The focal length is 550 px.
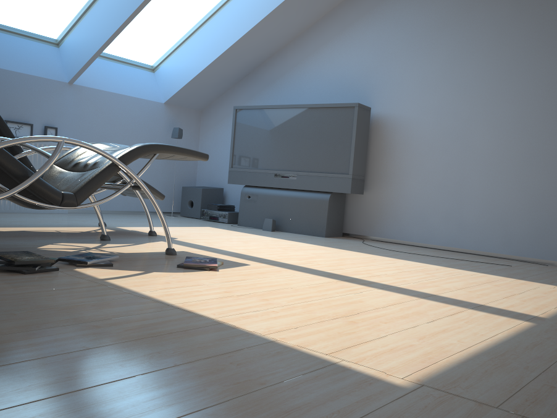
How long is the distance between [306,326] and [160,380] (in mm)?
762

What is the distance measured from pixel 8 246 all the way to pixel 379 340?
250cm

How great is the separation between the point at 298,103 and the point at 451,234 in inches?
97.8

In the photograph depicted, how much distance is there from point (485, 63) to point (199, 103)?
387 centimetres

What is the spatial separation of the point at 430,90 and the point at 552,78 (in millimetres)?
1146

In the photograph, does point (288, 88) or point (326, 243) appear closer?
point (326, 243)

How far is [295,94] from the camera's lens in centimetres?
680

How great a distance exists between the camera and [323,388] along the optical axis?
1366 millimetres

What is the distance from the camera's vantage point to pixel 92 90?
6.53 metres

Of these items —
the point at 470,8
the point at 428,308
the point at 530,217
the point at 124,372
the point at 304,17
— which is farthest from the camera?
the point at 304,17

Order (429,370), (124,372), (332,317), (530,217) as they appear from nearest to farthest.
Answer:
(124,372)
(429,370)
(332,317)
(530,217)

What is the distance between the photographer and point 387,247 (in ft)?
17.7

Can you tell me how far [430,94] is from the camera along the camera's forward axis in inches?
224

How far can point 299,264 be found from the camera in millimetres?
3618

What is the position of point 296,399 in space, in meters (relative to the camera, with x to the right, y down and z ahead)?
(0.04, 0.44, 1.27)

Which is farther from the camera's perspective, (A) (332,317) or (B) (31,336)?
(A) (332,317)

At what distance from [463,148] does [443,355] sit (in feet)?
13.4

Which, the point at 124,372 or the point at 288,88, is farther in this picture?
the point at 288,88

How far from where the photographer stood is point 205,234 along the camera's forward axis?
5.21 metres

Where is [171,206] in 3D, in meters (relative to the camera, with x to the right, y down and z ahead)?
(-1.48, -0.04, 7.61)

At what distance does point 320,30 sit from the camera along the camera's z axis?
259 inches

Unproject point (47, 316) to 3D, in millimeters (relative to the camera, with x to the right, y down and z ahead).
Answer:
(-772, 359, 1817)

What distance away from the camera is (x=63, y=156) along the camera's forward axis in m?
3.65
